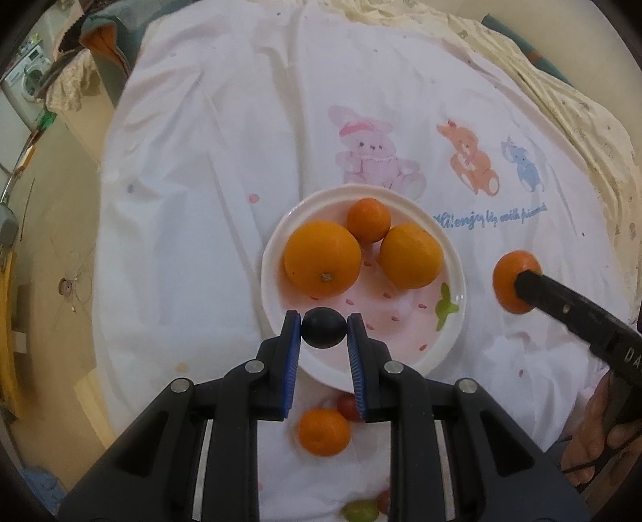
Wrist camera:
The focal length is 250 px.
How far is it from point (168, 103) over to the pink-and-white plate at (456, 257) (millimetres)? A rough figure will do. approximately 397 mm
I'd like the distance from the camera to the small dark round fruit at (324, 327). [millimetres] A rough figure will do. approximately 114 mm
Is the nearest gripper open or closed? The gripper at the bottom is open, with a gap between its two jaws.
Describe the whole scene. A white cloth with cartoon animals is spread out, with a plate of orange citrus fruits on it. Black gripper jaws reach in from the bottom, and more small fruits lie near them. At the right, a hand works a black tool next to another orange fruit.
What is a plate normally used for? It is normally used for holding or serving food.
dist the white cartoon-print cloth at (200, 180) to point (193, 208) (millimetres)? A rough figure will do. approximately 32 mm
